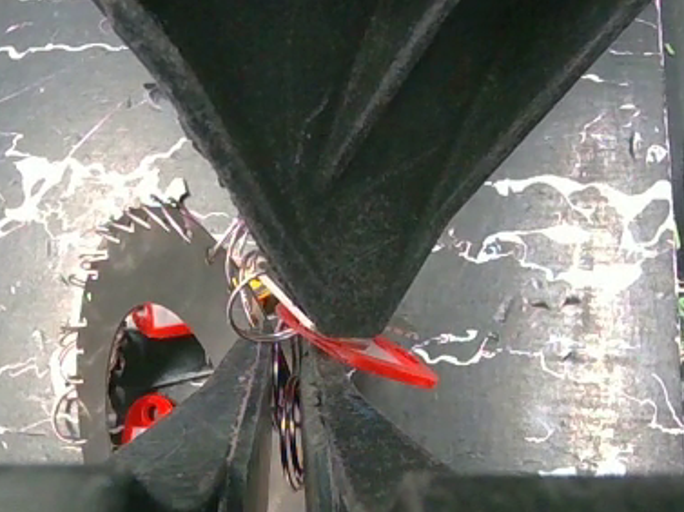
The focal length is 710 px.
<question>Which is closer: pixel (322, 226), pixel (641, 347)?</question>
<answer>pixel (322, 226)</answer>
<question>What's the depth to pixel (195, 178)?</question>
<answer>approximately 275 mm</answer>
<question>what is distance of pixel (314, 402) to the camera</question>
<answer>approximately 104 mm</answer>
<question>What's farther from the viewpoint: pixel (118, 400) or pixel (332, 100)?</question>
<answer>pixel (118, 400)</answer>
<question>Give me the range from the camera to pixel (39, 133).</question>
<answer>approximately 289 mm</answer>
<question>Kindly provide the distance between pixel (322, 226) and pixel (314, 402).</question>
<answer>approximately 26 mm</answer>
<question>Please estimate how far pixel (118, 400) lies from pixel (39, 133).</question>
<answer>approximately 125 mm</answer>
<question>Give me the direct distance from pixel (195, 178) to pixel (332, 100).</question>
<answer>approximately 190 mm</answer>
